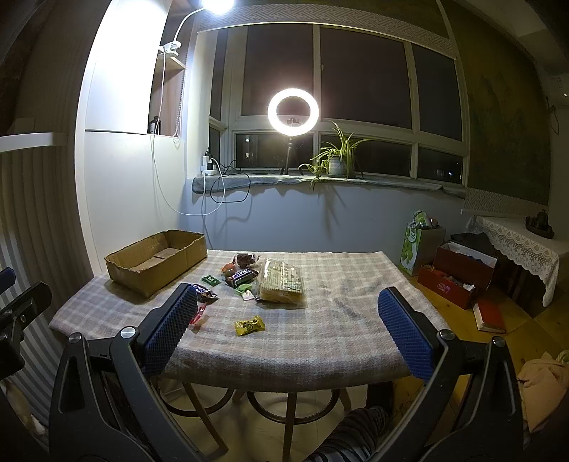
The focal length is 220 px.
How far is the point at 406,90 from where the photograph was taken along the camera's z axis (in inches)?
58.30

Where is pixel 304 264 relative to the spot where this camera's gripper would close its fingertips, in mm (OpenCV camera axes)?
(48, 68, 450)

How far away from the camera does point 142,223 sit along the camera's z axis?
675mm

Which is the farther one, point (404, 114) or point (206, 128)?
point (404, 114)

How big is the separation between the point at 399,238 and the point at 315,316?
34.12 inches

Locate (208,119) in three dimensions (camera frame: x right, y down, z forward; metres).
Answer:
(-0.479, -0.653, 1.190)

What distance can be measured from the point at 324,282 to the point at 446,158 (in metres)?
1.978

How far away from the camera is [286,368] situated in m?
0.256

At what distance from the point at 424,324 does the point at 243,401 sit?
943 millimetres

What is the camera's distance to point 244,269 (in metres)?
0.543

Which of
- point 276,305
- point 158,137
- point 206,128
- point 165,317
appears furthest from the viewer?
point 206,128

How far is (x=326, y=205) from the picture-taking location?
3.329 ft

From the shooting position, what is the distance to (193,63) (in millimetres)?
845

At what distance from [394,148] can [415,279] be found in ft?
3.979

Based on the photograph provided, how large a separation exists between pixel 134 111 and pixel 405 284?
958 mm

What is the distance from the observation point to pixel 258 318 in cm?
33.9

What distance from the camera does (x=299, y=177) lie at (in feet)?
3.225

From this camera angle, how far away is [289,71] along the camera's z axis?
1502 millimetres

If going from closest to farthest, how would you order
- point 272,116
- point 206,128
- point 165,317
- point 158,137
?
1. point 165,317
2. point 158,137
3. point 272,116
4. point 206,128

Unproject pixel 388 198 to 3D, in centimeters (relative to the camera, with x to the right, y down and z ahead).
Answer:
(50.0, -12.9, 98.8)

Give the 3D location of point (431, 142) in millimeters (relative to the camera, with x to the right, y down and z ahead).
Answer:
(1326, -755, 1573)

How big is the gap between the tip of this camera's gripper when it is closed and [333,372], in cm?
21.5

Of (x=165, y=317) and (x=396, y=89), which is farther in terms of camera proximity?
(x=396, y=89)

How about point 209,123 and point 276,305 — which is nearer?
point 276,305

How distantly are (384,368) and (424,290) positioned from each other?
0.744m

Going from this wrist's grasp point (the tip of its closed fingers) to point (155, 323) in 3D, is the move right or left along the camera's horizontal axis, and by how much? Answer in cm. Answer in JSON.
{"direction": "left", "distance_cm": 5.6}

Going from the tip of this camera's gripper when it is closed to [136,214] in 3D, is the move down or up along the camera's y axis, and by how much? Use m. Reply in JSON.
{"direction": "up", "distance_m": 0.075}
